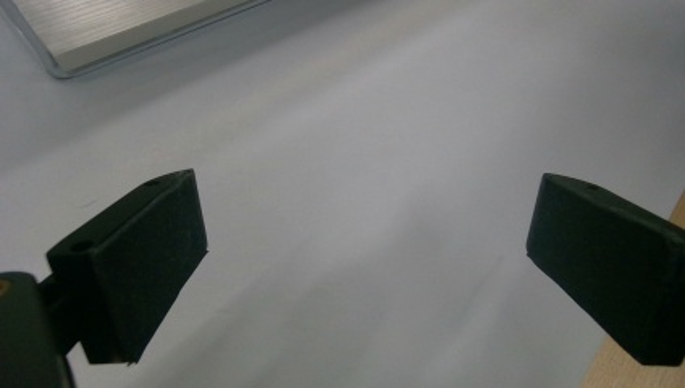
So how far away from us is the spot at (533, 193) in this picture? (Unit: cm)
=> 16.8 centimetres or so.
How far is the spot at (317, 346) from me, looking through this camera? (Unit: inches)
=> 4.8 inches from the camera.
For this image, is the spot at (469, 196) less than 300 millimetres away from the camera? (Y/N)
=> Y
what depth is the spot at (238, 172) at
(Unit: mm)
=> Roughly 158 millimetres.
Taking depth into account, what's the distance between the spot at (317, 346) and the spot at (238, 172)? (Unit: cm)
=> Around 8.2 centimetres, point to point.
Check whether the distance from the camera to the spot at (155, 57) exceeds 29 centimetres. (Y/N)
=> N
